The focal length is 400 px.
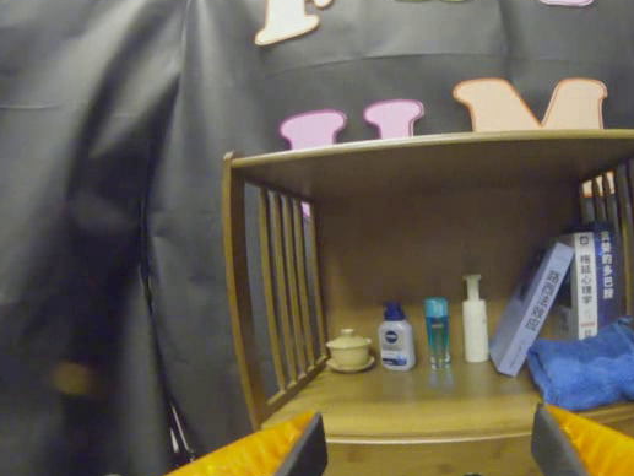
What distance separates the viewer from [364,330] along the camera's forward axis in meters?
0.800

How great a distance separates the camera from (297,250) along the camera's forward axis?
2.409 feet

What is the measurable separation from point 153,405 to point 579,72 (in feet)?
4.242

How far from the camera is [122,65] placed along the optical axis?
0.789 metres

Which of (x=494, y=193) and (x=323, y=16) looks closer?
(x=494, y=193)

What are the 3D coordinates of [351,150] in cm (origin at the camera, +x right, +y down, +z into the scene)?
(3.6, -11.8, 46.1)

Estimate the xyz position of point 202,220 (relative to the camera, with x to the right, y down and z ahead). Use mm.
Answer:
(-259, -47, 879)

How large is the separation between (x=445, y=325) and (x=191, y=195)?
624mm

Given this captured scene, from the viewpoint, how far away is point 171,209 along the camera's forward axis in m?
0.858

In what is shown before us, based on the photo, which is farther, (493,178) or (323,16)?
(323,16)

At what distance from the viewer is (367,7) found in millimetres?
871

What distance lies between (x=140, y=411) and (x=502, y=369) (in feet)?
2.422

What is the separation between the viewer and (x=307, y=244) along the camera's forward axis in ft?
2.696

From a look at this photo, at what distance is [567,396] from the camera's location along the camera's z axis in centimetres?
36.8

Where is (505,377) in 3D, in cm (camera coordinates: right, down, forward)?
(29.4, 26.0, 55.9)

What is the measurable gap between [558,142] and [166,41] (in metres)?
0.987

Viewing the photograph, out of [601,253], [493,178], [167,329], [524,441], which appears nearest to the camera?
[524,441]

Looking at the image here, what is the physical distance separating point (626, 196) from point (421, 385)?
0.479 m

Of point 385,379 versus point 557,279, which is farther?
point 385,379

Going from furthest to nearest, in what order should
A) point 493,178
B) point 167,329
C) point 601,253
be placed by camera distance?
point 167,329
point 493,178
point 601,253

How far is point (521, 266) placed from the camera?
71.1 centimetres

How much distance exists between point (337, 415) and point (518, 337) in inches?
12.29

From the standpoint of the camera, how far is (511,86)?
774mm
